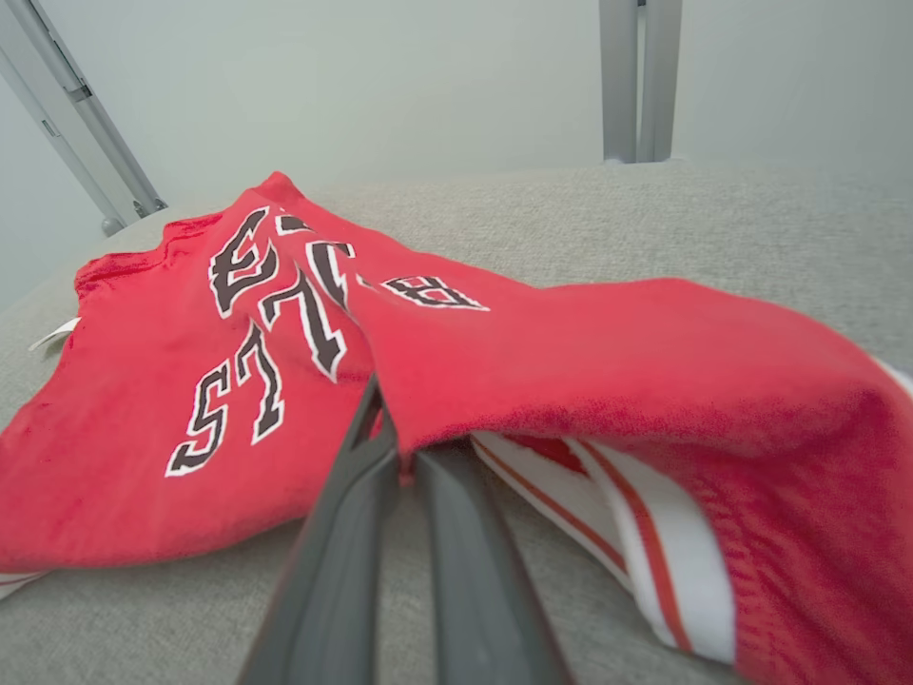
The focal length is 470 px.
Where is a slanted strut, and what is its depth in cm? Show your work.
Position in the image: (57, 104)
Edge pixels: (35, 121), (87, 85)
Size in the image = sqrt((87 - 35)^2 + (121 - 85)^2) = 63 px
Real size ≈ 12.8 cm
Distance from the camera = focal length * real size / size in the image = 470 * 12.8 / 63 = 95.5 cm
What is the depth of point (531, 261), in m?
0.232
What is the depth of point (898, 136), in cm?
42.3
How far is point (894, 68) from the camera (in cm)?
39.2
